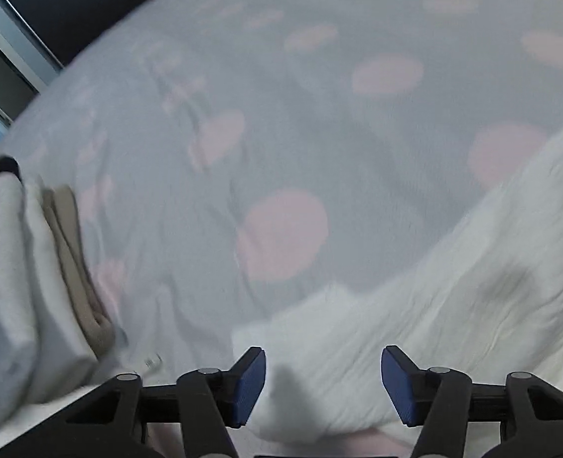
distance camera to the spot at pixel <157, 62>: 0.588 meters
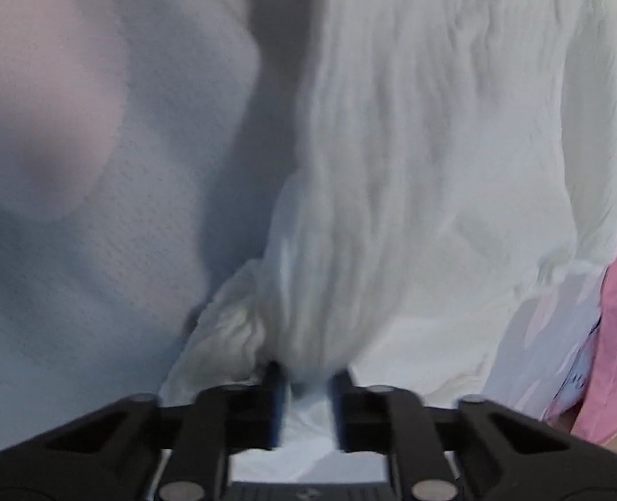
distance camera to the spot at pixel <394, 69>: 0.124 meters
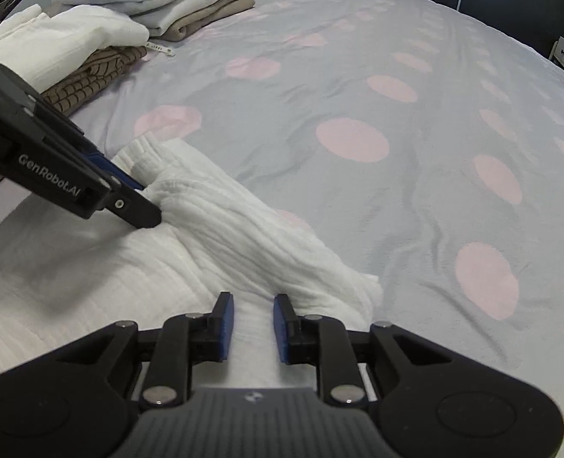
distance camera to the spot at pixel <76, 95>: 0.290 meters
